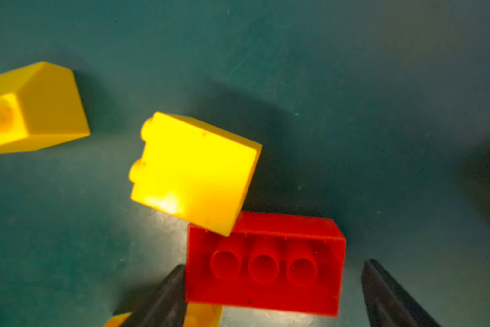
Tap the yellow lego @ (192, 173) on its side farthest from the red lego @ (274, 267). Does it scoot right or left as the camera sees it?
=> right
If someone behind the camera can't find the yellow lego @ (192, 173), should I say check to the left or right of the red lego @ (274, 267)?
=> left
